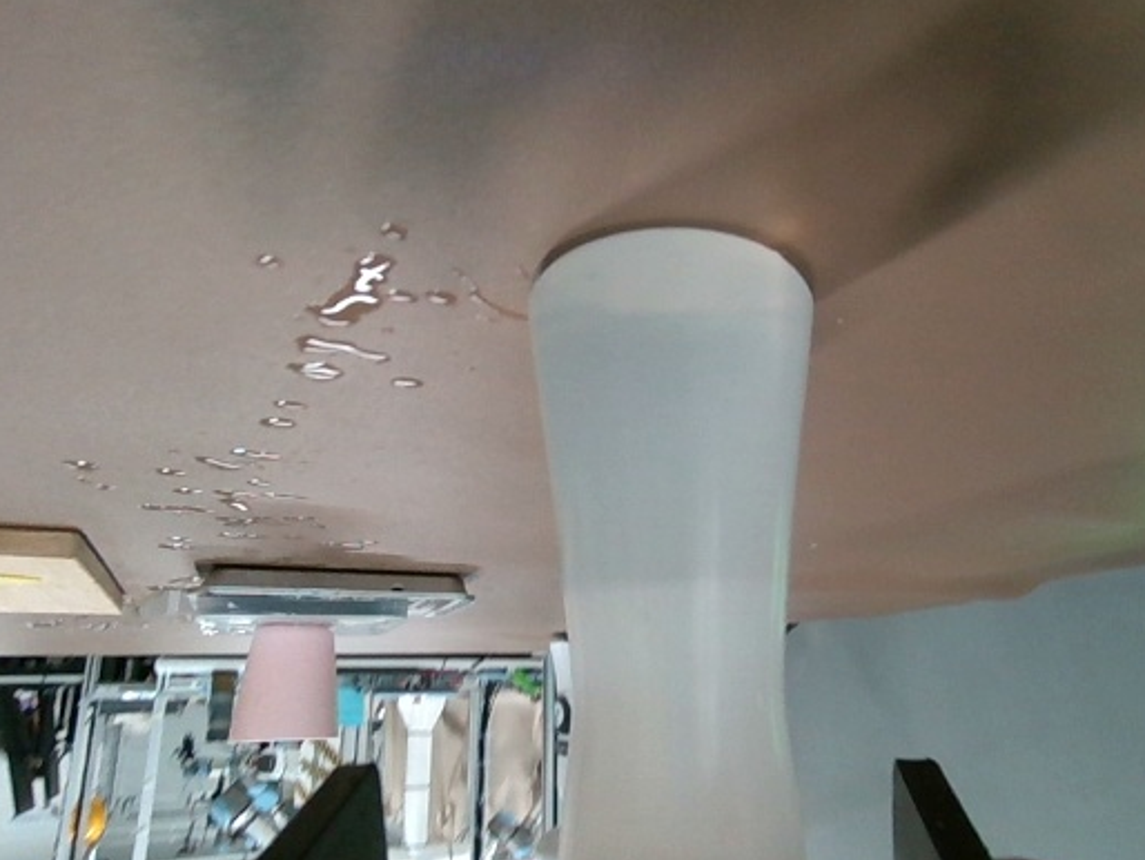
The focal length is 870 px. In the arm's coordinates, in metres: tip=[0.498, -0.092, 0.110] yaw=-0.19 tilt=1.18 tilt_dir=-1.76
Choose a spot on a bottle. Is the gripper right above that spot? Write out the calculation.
Bottle: at (673, 589)
Going straight down, the gripper lands at: (641, 771)
Error right in the picture ≈ 0.006 m
Error up in the picture ≈ -0.001 m
Picture right, in the arm's axes = (cos(yaw), sin(yaw)) = (cos(-0.19), sin(-0.19)) = (0.982, -0.189)
Picture up, in the arm's axes = (-sin(yaw), cos(yaw)) = (0.189, 0.982)
Move = error right · picture right + error up · picture up = 0.006 · (0.982, -0.189) + (-0.001) · (0.189, 0.982) = (0.006, -0.002) m
Goal = tip + move = (0.498, -0.092) + (0.006, -0.002) = (0.504, -0.094) m
Length of the move = √(0.006² + (-0.002)²) = 0.006 m
Lined up (within 0.02 m)? 0.006 < 0.02, so yes
